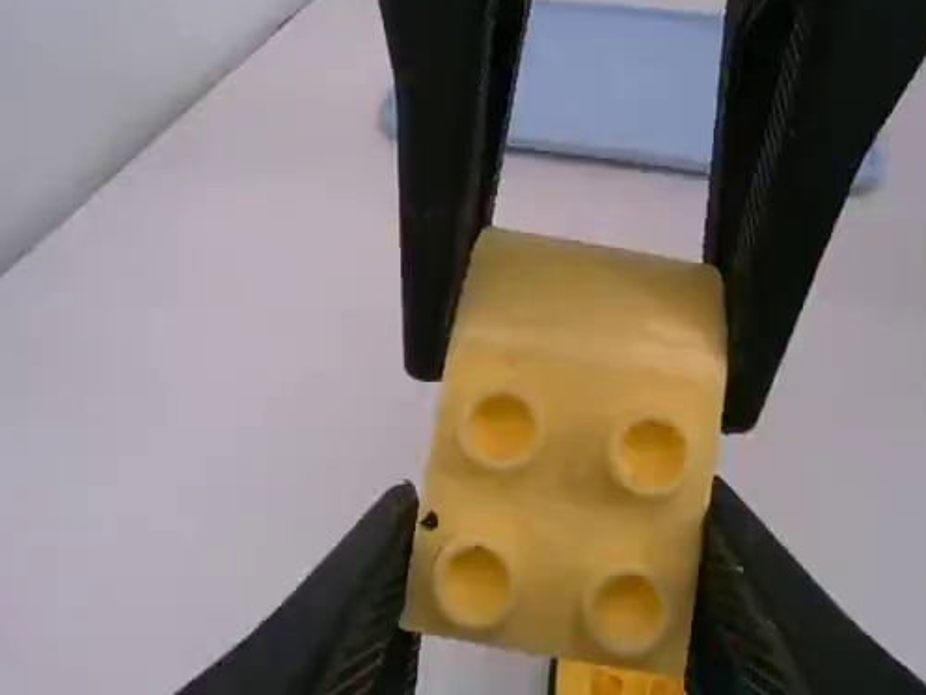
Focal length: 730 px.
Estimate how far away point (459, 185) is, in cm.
7.9
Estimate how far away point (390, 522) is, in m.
0.079
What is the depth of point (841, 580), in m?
0.302
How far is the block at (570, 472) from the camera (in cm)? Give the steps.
Real span: about 4.7 cm
Edges: (540, 652), (608, 248)
Span in pixels = sqrt((608 - 540)^2 + (652 - 248)^2) = 410 px
Depth = focal length * real span / span in pixels = 730 * 4.7 / 410 = 8.4 cm
